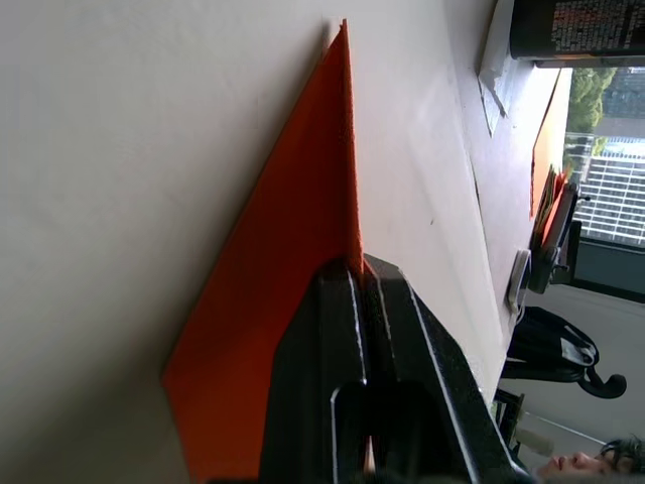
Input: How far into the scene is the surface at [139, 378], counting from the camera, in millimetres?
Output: ~81 millimetres
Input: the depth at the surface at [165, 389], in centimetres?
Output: ~8.6 centimetres
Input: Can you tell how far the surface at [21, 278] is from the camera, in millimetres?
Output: ~61 millimetres
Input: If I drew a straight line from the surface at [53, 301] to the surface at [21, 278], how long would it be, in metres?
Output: ~0.007 metres
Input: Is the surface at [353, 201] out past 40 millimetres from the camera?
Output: yes
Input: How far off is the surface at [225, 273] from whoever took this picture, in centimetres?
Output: ~9.0 centimetres
